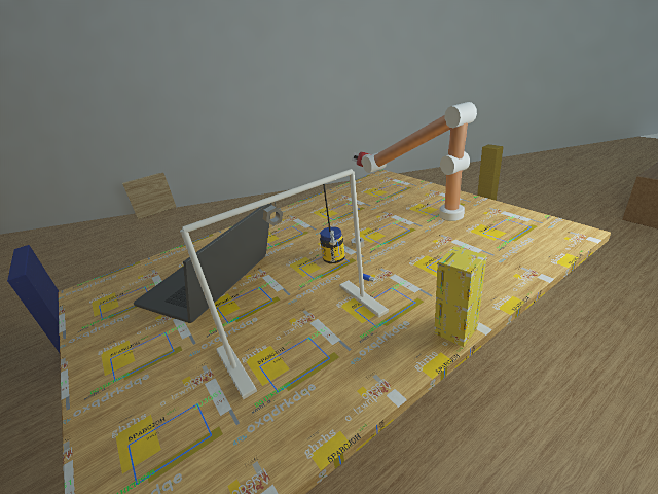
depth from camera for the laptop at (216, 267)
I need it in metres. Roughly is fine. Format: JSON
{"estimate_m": 0.88}

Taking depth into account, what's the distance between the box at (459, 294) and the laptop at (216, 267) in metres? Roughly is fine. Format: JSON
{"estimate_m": 0.58}

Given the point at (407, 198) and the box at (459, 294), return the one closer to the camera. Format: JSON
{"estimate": "box at (459, 294)"}

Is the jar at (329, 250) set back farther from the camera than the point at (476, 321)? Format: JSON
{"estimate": true}

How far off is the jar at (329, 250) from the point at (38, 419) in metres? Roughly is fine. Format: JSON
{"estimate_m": 1.61}

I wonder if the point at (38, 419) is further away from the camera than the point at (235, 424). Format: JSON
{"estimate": true}

